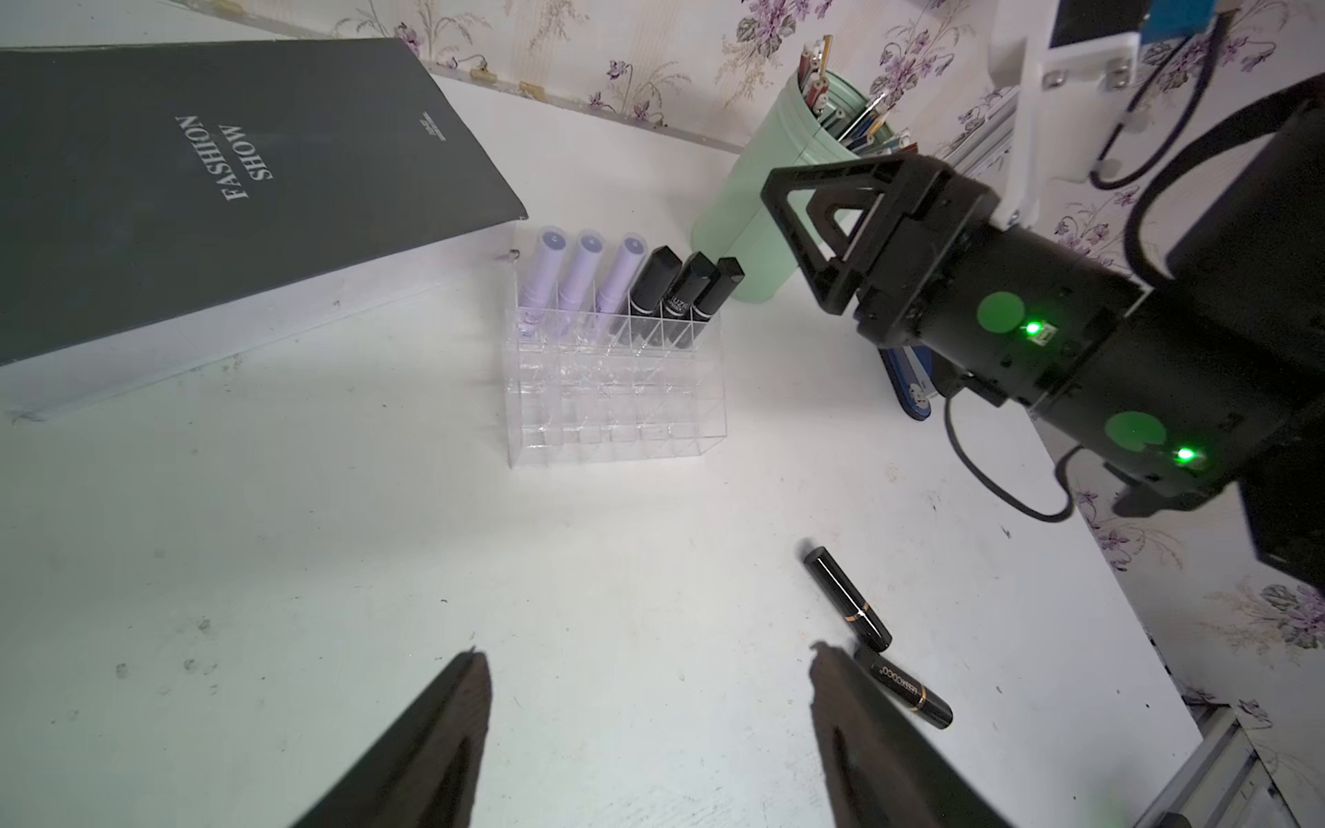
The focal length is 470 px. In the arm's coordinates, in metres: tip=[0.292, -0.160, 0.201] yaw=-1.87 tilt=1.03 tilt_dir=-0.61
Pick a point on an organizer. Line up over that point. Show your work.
Organizer: pixel (618, 412)
Going straight down, the gripper lands at: (492, 670)
Gap right in the picture ≈ 0.065 m
Gap up in the picture ≈ 0.158 m
Picture right, in the arm's axes = (cos(yaw), sin(yaw)) = (cos(-1.87), sin(-1.87)) = (-0.295, -0.956)
Picture up, in the arm's axes = (-sin(yaw), cos(yaw)) = (0.956, -0.295)
Move = gap right × picture right + gap up × picture up = 0.065 × (-0.295, -0.956) + 0.158 × (0.956, -0.295) = (0.132, -0.109) m
Target = tip + move = (0.292, -0.160) + (0.132, -0.109) = (0.424, -0.269) m
Length of the move = √(0.132² + (-0.109)²) = 0.171 m
Lined up to begin with (within 0.02 m)? 0.171 ≥ 0.02, so no
